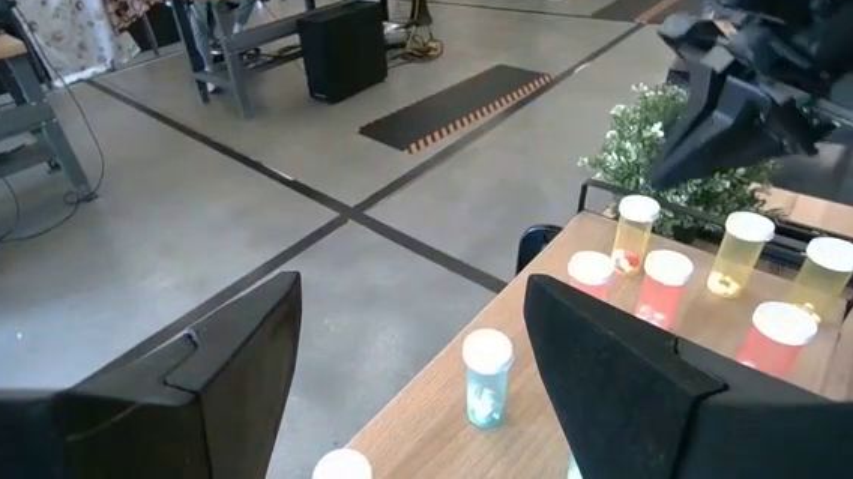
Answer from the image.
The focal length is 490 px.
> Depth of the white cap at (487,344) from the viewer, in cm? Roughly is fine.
Roughly 28 cm from the viewpoint.
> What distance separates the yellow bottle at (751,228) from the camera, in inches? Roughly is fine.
Looks like 13 in.
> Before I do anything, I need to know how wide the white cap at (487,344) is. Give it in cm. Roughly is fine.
It measures about 3 cm.
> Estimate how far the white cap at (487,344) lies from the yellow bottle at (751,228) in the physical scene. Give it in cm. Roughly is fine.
Roughly 22 cm.
